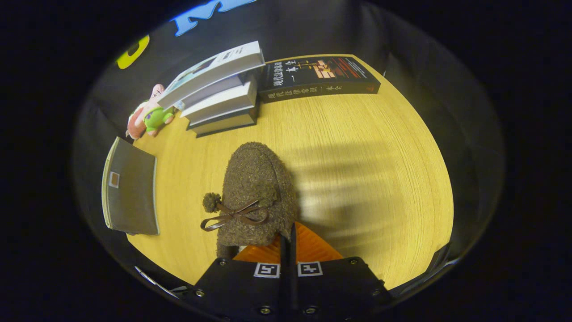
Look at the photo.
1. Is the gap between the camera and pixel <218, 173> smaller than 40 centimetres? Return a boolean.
true
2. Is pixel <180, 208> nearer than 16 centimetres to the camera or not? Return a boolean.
false
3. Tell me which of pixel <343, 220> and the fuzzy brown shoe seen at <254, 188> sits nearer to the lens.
fuzzy brown shoe seen at <254, 188>
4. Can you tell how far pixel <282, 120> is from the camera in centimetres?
26.8
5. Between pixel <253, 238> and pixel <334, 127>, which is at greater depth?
pixel <334, 127>
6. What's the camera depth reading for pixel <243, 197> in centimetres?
12.2
